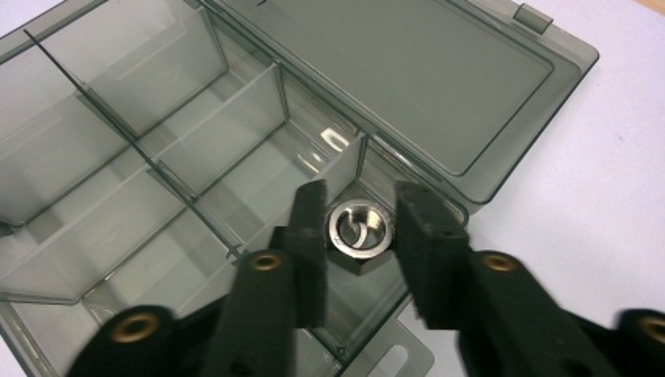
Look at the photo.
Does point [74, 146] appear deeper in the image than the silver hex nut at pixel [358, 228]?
yes
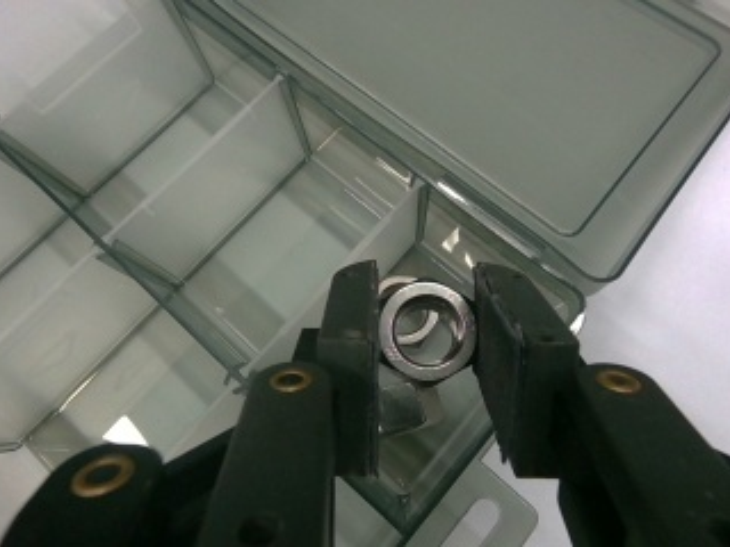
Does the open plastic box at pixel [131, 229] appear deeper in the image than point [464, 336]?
yes
